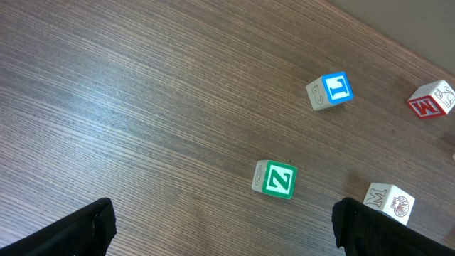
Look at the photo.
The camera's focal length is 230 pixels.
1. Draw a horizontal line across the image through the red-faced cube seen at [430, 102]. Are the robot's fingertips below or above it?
In the image, the robot's fingertips are below the red-faced cube seen at [430, 102].
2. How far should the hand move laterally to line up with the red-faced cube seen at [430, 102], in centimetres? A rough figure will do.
The left-right offset of the red-faced cube seen at [430, 102] with respect to the end effector is 24 cm right.
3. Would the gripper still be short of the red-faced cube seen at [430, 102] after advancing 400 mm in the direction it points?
no
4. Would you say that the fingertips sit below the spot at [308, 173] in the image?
Yes.
